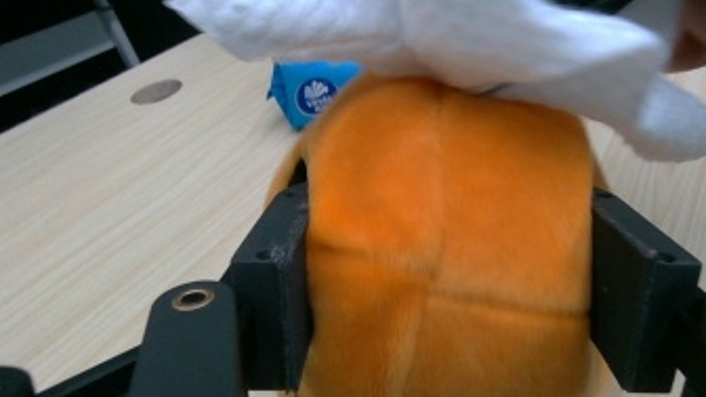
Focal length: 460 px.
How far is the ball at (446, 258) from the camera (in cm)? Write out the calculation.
True size ≈ 5.1 cm
Endpoints: (307, 253), (588, 265)
Size in the image = √((588 − 307)² + (265 − 253)²) = 281 px
Distance = focal length × true size / size in the image = 460 × 5.1 / 281 = 8.3 cm
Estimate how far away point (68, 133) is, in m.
0.41
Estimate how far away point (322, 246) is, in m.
0.08
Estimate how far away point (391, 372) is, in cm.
7.5
